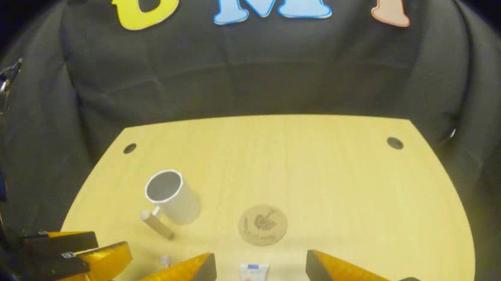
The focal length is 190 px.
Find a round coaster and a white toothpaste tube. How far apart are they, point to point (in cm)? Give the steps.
Round coaster: pixel (263, 219), depth ≈ 36.7 cm
White toothpaste tube: pixel (252, 270), depth ≈ 29.5 cm
Gap across the image ≈ 9.1 cm
Depth gap = 36.7 - 29.5 = 7.2 cm
Straight-line distance = √(gap across the image² + depth gap²) = √(9.1² + 7.2²) = 11.6 cm
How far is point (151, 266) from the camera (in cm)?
30.0
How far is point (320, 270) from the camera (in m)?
0.12
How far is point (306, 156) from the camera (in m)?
0.49
